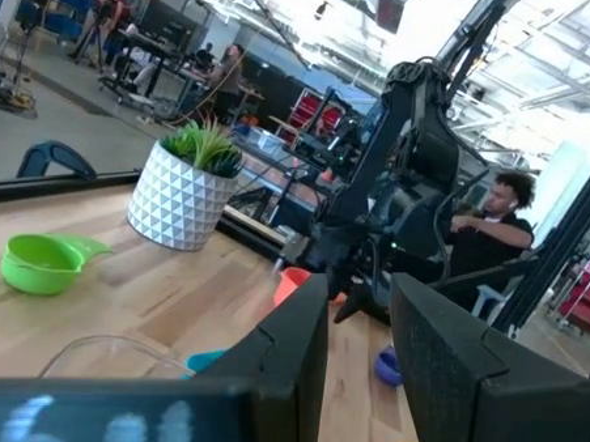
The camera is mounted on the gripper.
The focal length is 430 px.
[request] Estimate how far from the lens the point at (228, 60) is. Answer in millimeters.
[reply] ~5078 millimeters.
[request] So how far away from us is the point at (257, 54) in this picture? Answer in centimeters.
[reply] ~511.6 centimeters.
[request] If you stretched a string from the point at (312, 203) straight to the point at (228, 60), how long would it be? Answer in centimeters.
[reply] ~382.9 centimeters.
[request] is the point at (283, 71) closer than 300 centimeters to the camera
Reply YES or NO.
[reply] NO.
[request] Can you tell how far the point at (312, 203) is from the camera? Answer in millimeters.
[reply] ~1821 millimeters.
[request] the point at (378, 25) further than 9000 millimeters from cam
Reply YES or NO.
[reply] NO.
